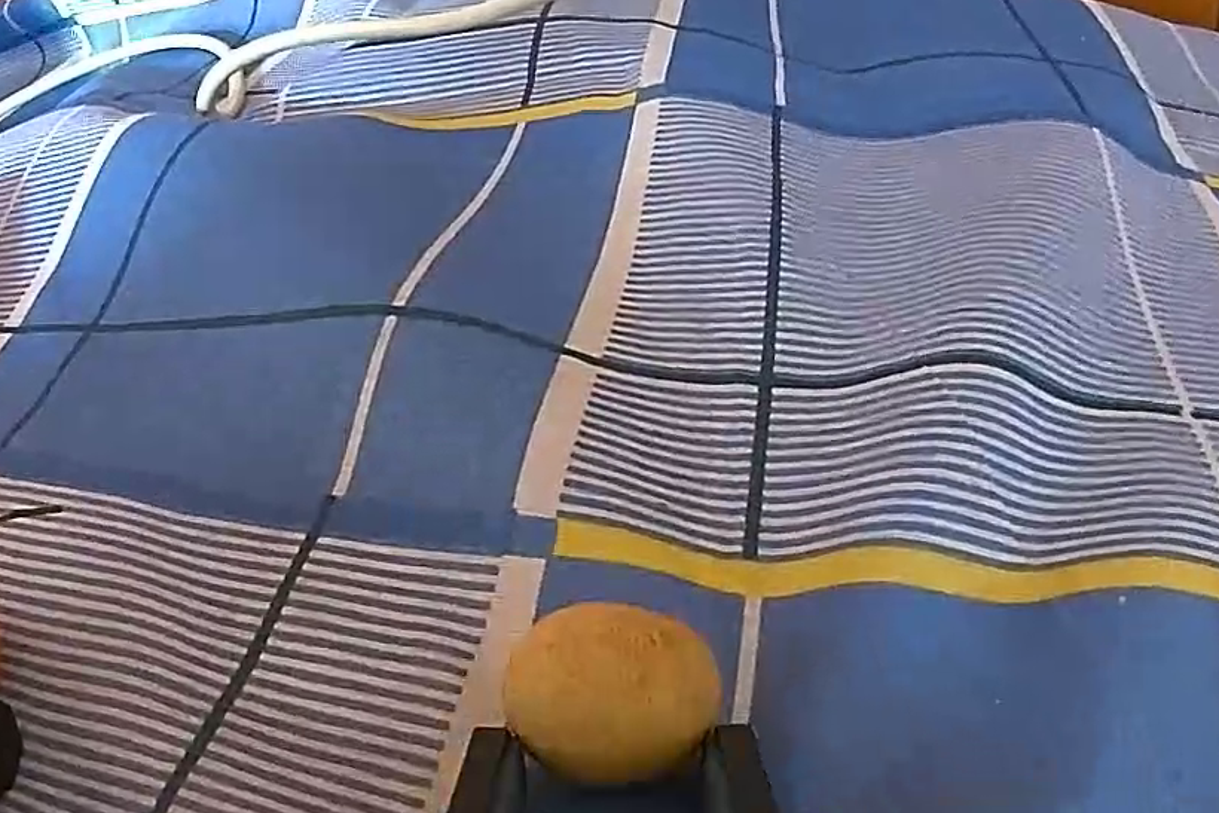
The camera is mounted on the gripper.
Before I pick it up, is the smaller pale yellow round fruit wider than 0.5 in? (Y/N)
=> Y
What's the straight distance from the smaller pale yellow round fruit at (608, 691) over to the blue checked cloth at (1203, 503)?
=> approx. 4.5 in
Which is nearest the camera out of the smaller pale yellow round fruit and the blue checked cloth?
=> the smaller pale yellow round fruit
